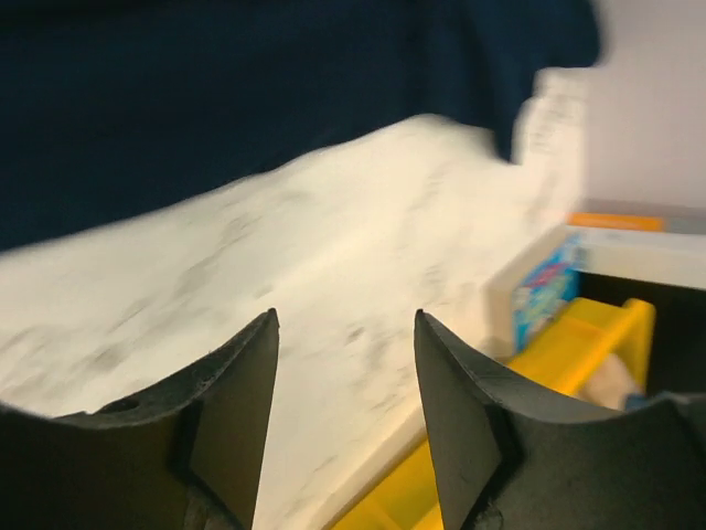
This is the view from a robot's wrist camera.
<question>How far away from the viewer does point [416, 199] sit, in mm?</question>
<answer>Approximately 308 mm.</answer>
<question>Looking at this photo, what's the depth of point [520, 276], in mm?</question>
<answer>Approximately 386 mm.</answer>
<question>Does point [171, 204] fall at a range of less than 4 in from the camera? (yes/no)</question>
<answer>No.</answer>
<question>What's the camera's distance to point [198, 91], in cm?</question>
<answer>Approximately 18.2 cm.</answer>
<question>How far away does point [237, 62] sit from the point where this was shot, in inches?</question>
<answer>Approximately 7.5 in.</answer>
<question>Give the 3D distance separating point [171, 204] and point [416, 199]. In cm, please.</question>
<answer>Approximately 17.3 cm.</answer>
